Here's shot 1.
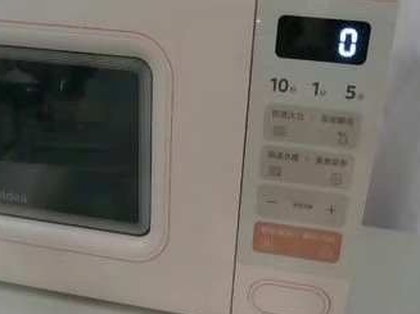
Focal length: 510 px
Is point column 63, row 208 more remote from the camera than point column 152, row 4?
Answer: yes
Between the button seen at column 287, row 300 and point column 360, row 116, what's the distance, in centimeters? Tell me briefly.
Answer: Around 13.8 cm, point to point.
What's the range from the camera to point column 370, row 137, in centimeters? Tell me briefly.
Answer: Its depth is about 30.3 cm.
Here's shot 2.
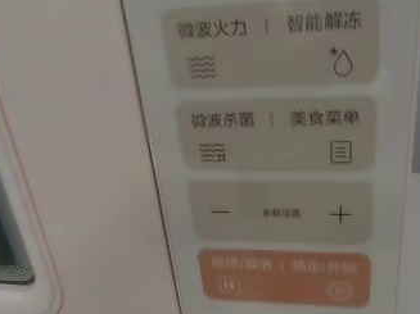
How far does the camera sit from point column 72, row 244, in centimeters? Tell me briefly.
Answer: 19.0 cm.
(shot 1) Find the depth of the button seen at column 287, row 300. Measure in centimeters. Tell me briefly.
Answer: The camera is 34.6 cm from the button seen at column 287, row 300.
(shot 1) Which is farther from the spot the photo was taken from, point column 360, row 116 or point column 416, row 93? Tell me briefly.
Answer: That's point column 416, row 93.
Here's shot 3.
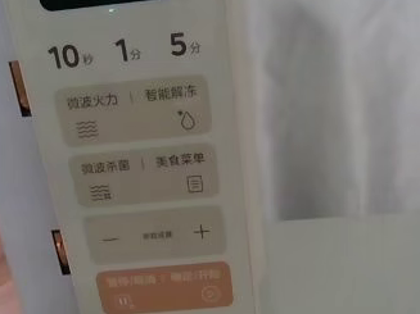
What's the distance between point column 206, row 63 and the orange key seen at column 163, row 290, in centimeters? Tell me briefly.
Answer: About 9.9 cm apart.
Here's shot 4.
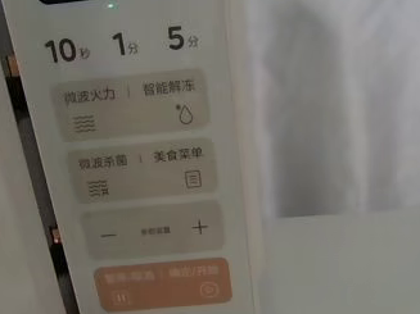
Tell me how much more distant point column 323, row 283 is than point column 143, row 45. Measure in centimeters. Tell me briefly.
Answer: The gap is 17.4 cm.
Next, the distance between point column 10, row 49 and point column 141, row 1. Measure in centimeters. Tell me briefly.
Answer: Best guess: 5.2 cm.
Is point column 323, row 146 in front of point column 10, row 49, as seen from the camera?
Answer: no
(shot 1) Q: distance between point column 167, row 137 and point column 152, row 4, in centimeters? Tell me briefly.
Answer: About 8.2 cm apart.
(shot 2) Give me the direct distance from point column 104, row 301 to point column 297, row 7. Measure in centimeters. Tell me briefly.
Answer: Straight line: 13.3 cm.
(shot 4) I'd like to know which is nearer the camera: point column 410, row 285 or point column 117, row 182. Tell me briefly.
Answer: I'd say point column 117, row 182.
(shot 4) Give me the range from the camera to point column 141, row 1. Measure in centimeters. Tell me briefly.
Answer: Point column 141, row 1 sits about 18.4 cm away.
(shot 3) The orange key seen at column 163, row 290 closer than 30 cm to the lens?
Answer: yes
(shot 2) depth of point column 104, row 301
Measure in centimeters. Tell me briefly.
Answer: Maybe 19.8 cm.
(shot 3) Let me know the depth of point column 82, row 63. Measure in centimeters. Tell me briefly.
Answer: Estimated at 19.2 cm.
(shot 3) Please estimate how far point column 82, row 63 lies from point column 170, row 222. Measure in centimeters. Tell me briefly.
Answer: Estimated: 7.0 cm.
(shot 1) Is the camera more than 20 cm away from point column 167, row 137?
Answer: yes
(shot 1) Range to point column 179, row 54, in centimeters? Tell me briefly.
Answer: About 31.8 cm from the camera.
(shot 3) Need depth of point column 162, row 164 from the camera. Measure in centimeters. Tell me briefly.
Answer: Roughly 20.2 cm from the viewpoint.
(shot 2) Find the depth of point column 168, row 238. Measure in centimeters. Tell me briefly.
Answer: Maybe 17.5 cm.
